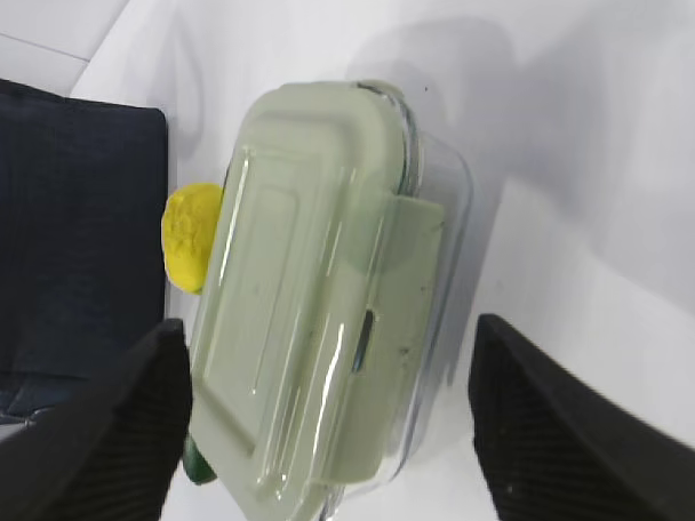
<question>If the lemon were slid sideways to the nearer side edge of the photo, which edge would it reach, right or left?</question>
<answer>left</answer>
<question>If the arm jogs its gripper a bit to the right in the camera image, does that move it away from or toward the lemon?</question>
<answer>away from</answer>
